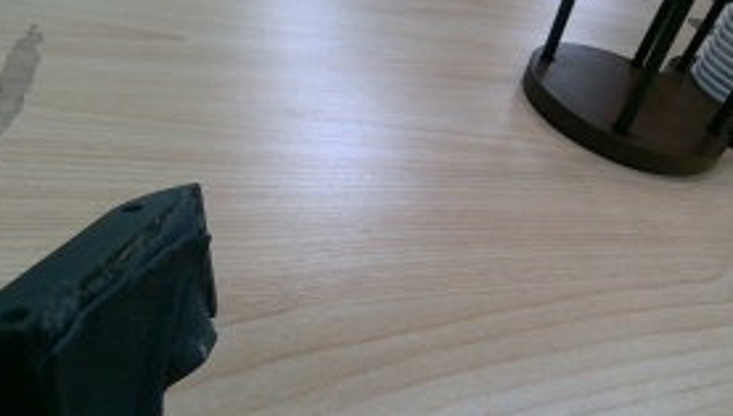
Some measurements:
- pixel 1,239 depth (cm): 15.5
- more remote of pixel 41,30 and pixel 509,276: pixel 41,30
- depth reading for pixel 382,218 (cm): 18.9
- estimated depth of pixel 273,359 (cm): 14.3
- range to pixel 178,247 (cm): 7.8
